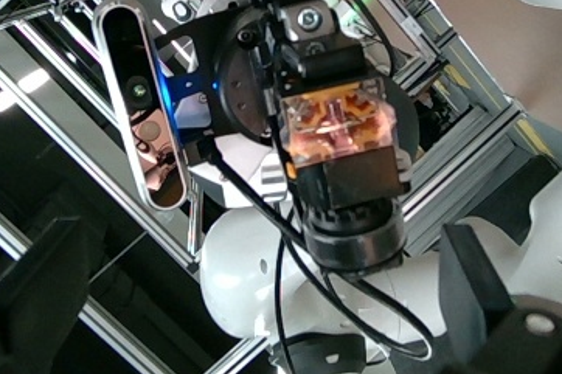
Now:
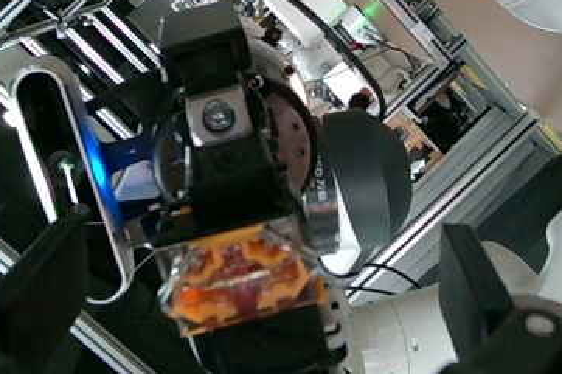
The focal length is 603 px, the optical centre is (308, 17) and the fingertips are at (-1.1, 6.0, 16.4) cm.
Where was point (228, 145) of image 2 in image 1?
[318, 39]
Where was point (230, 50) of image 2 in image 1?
out of view
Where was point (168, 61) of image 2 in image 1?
out of view
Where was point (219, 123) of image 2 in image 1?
[311, 24]
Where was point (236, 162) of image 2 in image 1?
[324, 49]
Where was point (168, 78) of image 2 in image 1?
out of view
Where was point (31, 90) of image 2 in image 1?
[113, 23]
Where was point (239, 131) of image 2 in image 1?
[326, 30]
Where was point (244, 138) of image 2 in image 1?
[329, 35]
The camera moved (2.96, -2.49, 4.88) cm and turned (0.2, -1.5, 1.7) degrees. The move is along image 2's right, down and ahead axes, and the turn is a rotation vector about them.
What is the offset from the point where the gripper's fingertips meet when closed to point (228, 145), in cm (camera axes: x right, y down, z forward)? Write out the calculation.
Match in image 1: (318, 39)
Lens distortion: small
With the camera's turn undone = (318, 39) rotated by (-0.2, 1.5, -1.7) degrees = (334, 41)
Parallax in x = 334 − 228 = 106 px
Pixels from centre = 334 − 308 = 26 px
Depth = (focal length × move right − pixels from centre × move ahead) ÷ parallax = (603 × 2.96 − 26 × 4.88) ÷ 106 = (1784.88 − 126.88) ÷ 106 = 1658 ÷ 106 = 15.6 cm
Right of the camera = (x − centre x) × depth ÷ focal length = (228 − 308) × 15.6 ÷ 603 = -2.1 cm
Down from the camera = (y − centre y) × depth ÷ focal length = (145 − 17) × 15.6 ÷ 603 = 3.3 cm
From the fingertips = (right, down, depth) − fingertips = (-2.1, 3.3, 15.6) − (-1.1, 6.0, 16.4) = (-1.0, -2.7, -0.8) cm
Between the fingers? no
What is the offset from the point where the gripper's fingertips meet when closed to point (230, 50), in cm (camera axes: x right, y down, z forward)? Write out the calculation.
Match in image 1: out of view, so can't triangulate
Depth ≈ 18.4 cm
Right of the camera = (x − centre x) × depth ÷ focal length = (230 − 308) × 18.4 ÷ 603 = -2.4 cm
Down from the camera = (y − centre y) × depth ÷ focal length = (50 − 17) × 18.4 ÷ 603 = 1.0 cm
From the fingertips = (right, down, depth) − fingertips = (-2.4, 1.0, 18.4) − (-1.1, 6.0, 16.4) = (-1.3, -5.0, 2.0) cm
Between the fingers? no
